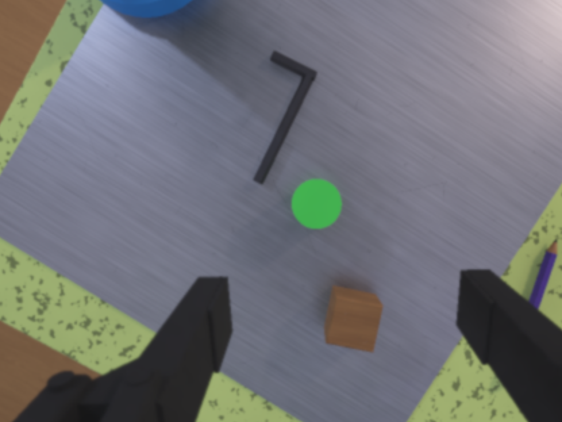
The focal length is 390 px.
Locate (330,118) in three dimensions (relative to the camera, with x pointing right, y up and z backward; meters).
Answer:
(0.033, 0.060, -0.251)

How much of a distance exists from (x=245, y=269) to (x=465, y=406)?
17.5cm

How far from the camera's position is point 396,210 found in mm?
250

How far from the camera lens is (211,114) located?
0.842ft

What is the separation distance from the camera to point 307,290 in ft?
0.841

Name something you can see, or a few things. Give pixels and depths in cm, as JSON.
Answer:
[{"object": "cube", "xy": [353, 319], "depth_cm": 22.6}, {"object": "hex key", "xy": [289, 114], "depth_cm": 24.6}, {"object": "cylinder", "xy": [316, 203], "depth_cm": 22.4}]

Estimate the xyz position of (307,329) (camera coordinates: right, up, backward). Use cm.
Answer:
(1.9, -7.8, -25.7)

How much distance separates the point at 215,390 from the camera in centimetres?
26.5

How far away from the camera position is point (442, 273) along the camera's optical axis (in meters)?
0.249

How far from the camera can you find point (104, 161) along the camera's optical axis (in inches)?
10.35

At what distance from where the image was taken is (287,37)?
0.823 feet

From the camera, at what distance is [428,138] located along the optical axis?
0.246 meters
